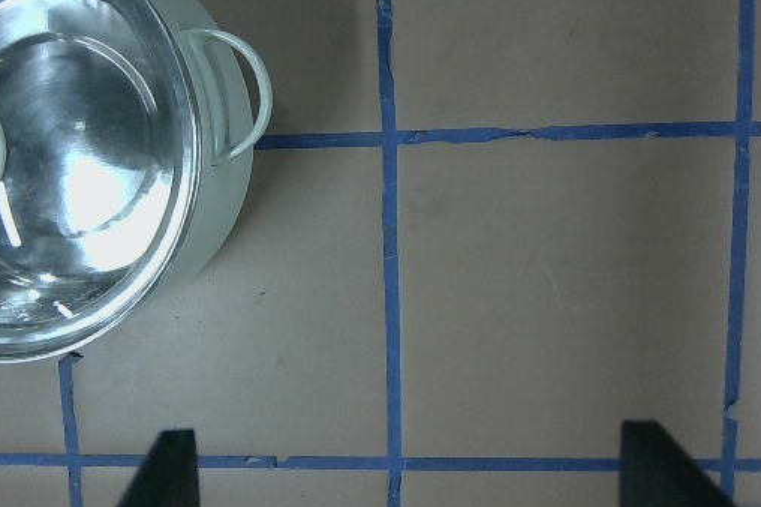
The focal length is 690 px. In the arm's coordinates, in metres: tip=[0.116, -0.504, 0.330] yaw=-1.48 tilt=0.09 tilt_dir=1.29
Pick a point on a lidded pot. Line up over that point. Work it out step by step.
Lidded pot: pixel (219, 212)
Going straight down, the gripper lands at: (410, 243)
Gap right in the picture ≈ -0.113 m
Gap up in the picture ≈ 0.031 m
Picture right, in the arm's axes = (cos(yaw), sin(yaw)) = (cos(-1.48), sin(-1.48)) = (0.091, -0.996)
Picture up, in the arm's axes = (-sin(yaw), cos(yaw)) = (0.996, 0.091)
Move = gap right × picture right + gap up × picture up = -0.113 × (0.091, -0.996) + 0.031 × (0.996, 0.091) = (0.021, 0.115) m
Goal = tip + move = (0.116, -0.504) + (0.021, 0.115) = (0.137, -0.389) m
Distance to move = √(0.021² + 0.115²) = 0.117 m
Lined up before moving (within 0.02 m)? 0.117 ≥ 0.02, so no
